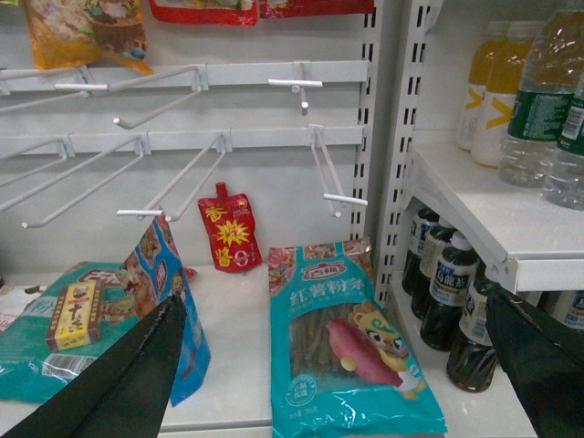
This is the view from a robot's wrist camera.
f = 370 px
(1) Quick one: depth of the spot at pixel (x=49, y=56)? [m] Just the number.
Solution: 0.500
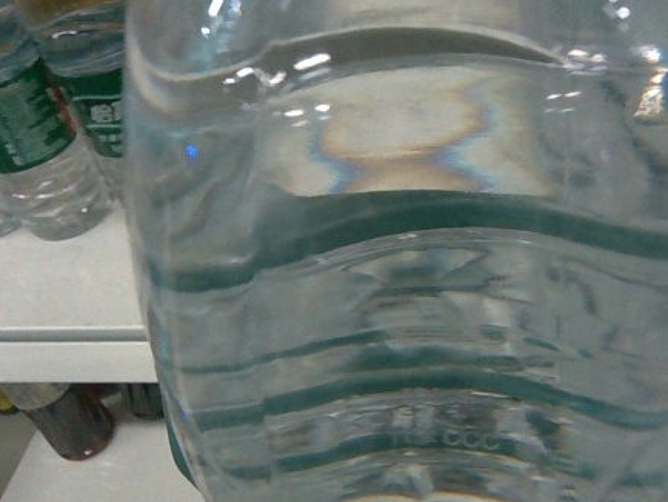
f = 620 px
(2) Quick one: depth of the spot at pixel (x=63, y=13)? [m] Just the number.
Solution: 0.342
